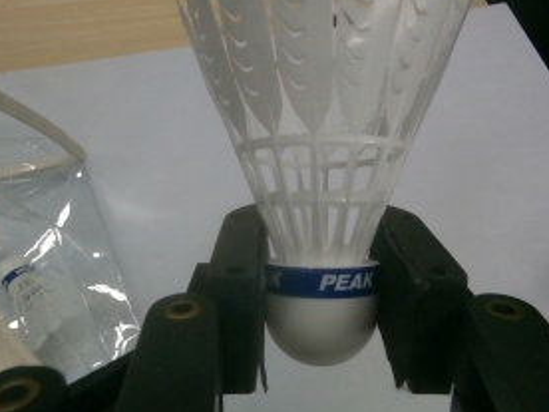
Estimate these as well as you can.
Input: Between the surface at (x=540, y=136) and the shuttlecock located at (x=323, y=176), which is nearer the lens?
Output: the shuttlecock located at (x=323, y=176)
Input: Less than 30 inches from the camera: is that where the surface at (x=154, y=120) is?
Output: yes
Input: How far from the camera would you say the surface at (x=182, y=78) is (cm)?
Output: ~39.1 centimetres
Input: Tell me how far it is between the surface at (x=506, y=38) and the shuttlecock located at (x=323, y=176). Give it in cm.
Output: ~58.2 centimetres
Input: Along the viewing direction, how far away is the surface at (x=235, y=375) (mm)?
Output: ~78 millimetres
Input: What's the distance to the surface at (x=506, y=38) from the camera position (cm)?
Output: ~54.6 centimetres
